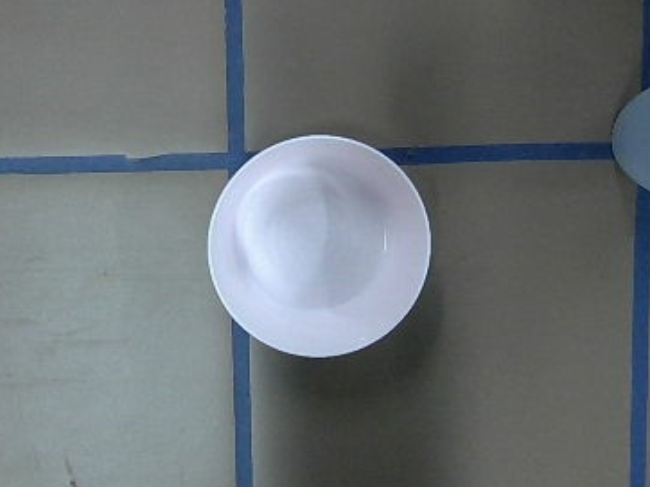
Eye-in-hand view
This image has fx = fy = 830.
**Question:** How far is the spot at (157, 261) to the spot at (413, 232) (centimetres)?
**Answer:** roughly 14.9 centimetres

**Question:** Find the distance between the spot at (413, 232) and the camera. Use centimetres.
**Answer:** Somewhere near 45.8 centimetres.

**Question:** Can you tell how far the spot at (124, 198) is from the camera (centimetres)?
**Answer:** Estimated at 47.5 centimetres.

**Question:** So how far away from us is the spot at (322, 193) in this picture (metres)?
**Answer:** Roughly 0.482 metres.

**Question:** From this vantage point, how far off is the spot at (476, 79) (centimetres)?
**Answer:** That's 48.3 centimetres.

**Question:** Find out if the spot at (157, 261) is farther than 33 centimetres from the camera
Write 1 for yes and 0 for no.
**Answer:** 1

